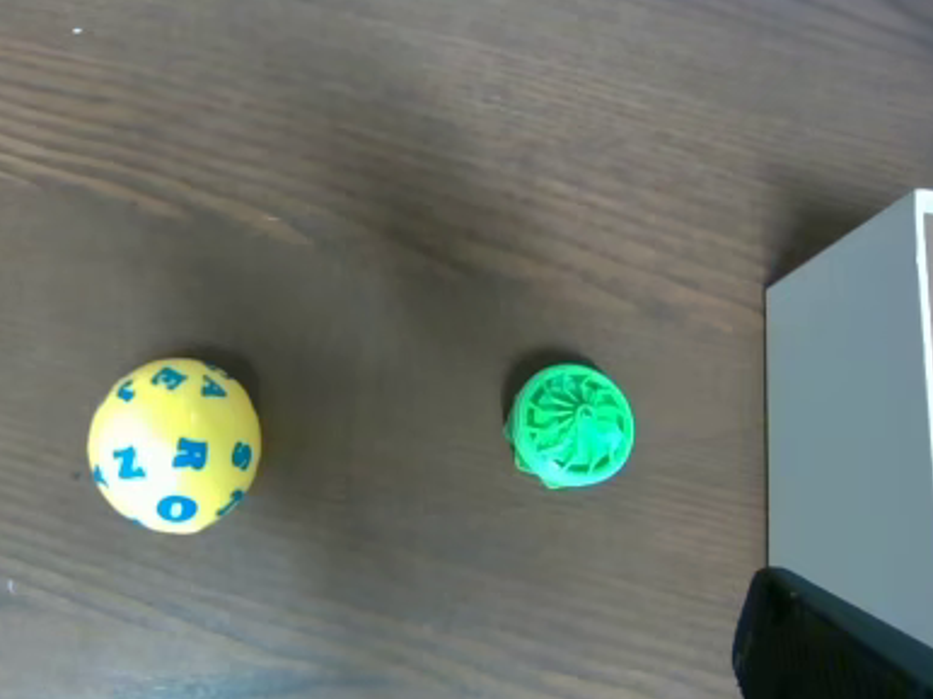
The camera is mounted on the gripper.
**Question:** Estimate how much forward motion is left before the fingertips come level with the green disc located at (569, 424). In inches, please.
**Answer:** 8.1 inches

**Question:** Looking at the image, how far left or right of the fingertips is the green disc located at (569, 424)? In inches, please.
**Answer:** 3.6 inches right

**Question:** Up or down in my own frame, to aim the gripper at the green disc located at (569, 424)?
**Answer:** down

